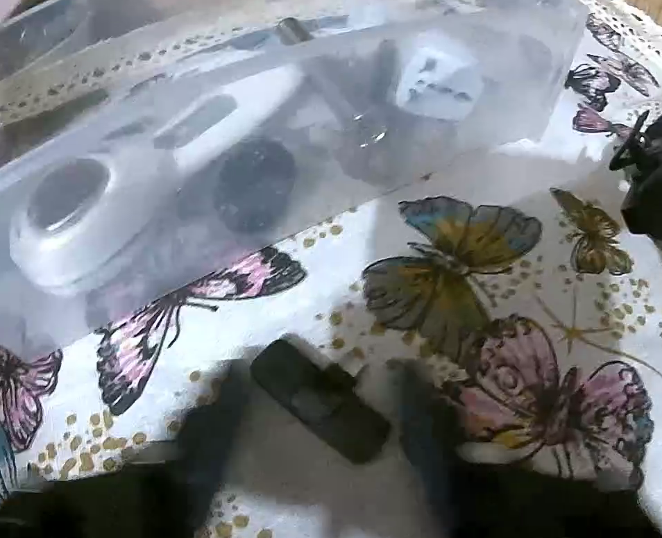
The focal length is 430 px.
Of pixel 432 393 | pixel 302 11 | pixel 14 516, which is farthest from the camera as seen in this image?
pixel 302 11

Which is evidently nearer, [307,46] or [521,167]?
[307,46]

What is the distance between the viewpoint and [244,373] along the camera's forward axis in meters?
0.13

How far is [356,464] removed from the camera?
11.1cm

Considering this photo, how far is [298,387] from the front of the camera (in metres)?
0.12

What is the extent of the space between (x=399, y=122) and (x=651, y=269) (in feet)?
0.42

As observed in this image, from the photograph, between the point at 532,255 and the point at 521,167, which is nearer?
the point at 532,255

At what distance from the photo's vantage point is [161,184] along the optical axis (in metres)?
0.10

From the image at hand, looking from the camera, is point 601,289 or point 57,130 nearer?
point 601,289

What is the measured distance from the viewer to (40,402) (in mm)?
116

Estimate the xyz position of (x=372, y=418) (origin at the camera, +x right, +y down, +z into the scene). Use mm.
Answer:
(12, 43, 117)

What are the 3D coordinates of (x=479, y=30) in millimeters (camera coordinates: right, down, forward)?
(48, -77, 116)

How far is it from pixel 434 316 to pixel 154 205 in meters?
0.09

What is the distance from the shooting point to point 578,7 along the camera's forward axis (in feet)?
0.42

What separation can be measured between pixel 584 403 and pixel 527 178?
0.330ft

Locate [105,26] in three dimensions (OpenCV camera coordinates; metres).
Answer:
(-0.127, -0.137, 0.187)

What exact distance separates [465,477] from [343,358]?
0.06m

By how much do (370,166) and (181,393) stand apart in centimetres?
9.8

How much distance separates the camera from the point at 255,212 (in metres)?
0.13

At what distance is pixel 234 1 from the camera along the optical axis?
0.760ft

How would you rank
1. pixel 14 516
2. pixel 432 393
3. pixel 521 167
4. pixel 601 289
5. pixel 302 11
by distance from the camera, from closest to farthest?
pixel 14 516
pixel 432 393
pixel 601 289
pixel 521 167
pixel 302 11

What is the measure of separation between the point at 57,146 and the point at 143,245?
4.5 centimetres

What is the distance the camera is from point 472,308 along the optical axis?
0.454 feet
